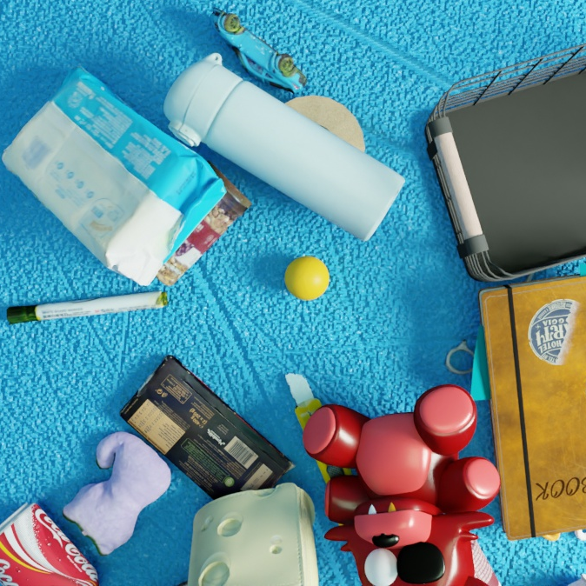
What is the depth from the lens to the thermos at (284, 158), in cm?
67.6
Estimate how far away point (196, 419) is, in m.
0.722
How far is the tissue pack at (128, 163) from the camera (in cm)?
68.1
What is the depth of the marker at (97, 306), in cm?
73.1
